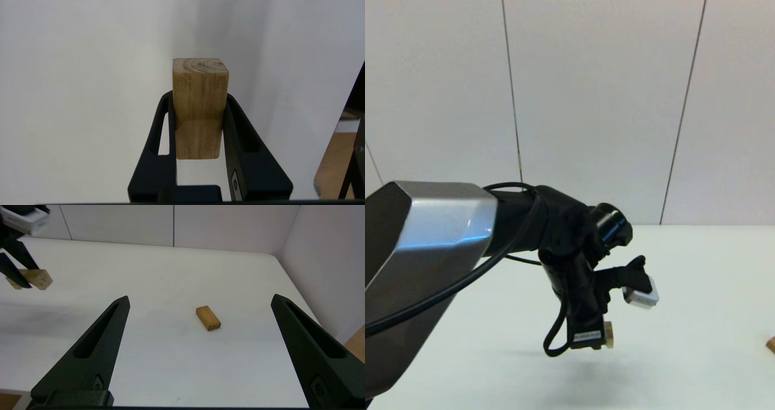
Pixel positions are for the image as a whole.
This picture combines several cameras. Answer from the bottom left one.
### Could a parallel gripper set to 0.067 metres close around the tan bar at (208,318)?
Yes.

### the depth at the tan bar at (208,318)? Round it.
37 centimetres or so.

